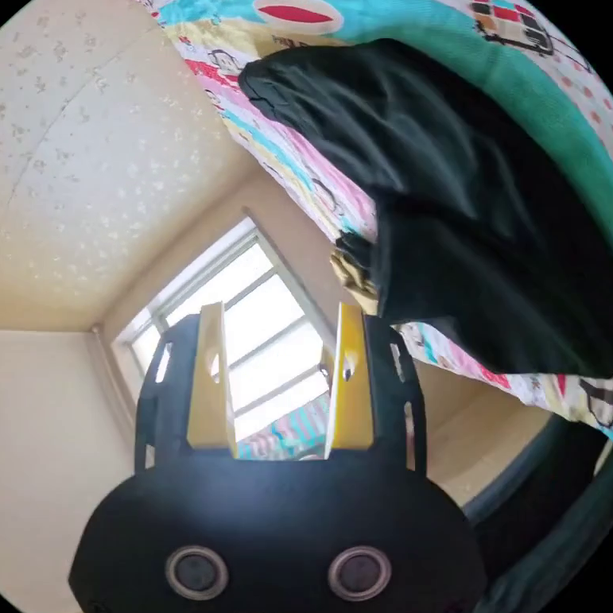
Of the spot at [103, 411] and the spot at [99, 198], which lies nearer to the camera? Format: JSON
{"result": "spot at [99, 198]"}
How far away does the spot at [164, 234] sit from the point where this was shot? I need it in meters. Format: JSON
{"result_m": 1.72}
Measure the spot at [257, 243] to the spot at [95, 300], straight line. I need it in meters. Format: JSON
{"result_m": 1.91}
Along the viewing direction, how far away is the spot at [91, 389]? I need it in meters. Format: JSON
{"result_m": 1.61}
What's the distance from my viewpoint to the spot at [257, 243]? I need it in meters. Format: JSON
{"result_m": 2.04}
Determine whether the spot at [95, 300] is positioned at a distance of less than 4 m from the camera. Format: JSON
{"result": true}
